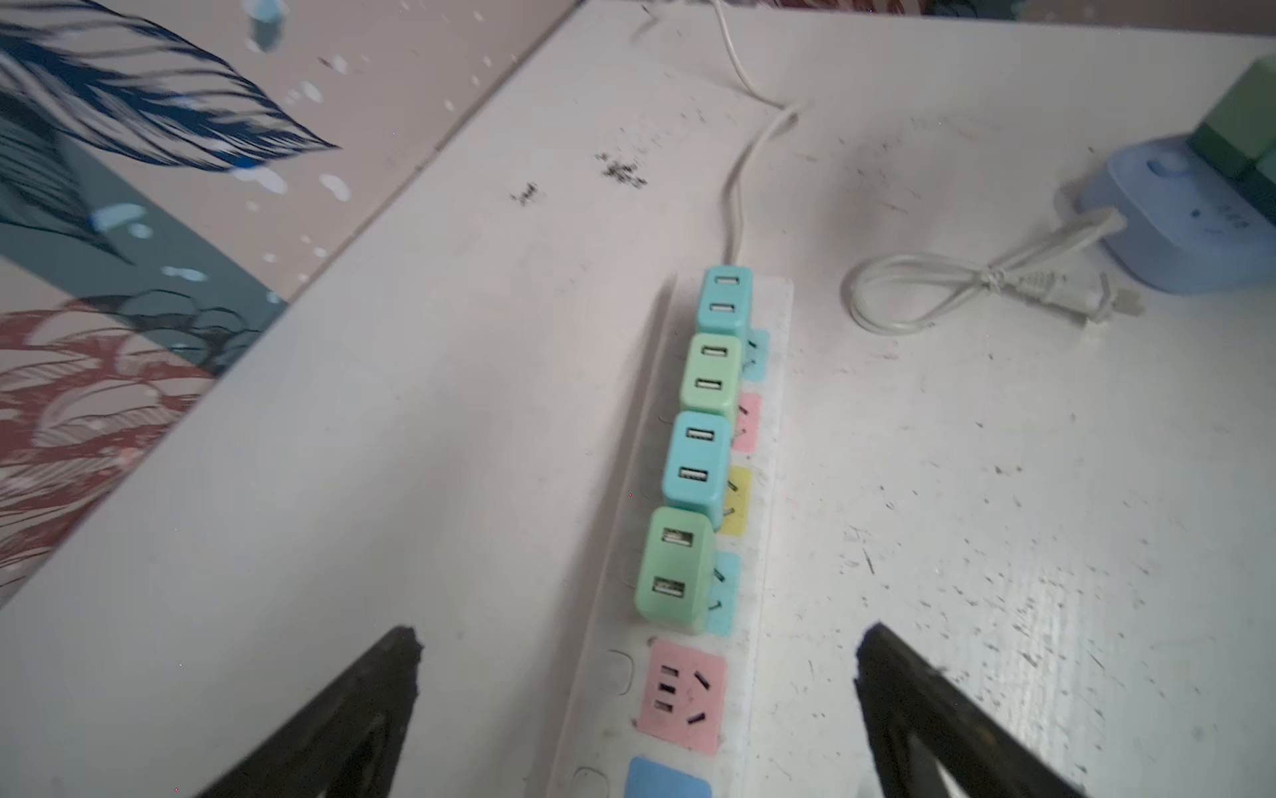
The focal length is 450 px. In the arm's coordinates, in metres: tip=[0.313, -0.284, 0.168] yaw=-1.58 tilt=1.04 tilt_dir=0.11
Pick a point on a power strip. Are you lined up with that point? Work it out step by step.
Power strip: at (640, 660)
Where the gripper would land if lowered vertically: (687, 670)
Offset right in the picture ≈ -0.021 m
Offset up in the picture ≈ 0.004 m
Picture right, in the arm's axes = (cos(yaw), sin(yaw)) = (cos(-1.58), sin(-1.58)) = (-0.009, -1.000)
Picture up, in the arm's axes = (-sin(yaw), cos(yaw)) = (1.000, -0.009)
Move = offset right × picture right + offset up × picture up = -0.021 × (-0.009, -1.000) + 0.004 × (1.000, -0.009) = (0.004, 0.021) m
Target = tip + move = (0.313, -0.284) + (0.004, 0.021) = (0.317, -0.263) m
Distance to move = √(0.004² + 0.021²) = 0.021 m
Lined up (within 0.02 m)? 0.021 ≥ 0.02, so no
